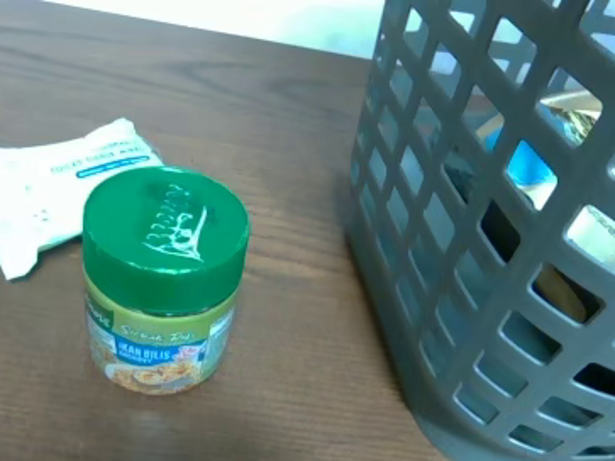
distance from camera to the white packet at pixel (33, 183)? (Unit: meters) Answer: About 0.288 meters.
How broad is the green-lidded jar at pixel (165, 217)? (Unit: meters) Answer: About 0.060 meters.
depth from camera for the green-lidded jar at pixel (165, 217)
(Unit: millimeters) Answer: About 215 millimeters.
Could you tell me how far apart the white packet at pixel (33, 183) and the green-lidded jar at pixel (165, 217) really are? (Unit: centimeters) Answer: About 11.3 centimeters.
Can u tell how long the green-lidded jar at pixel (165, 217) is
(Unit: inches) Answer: About 3.9 inches.
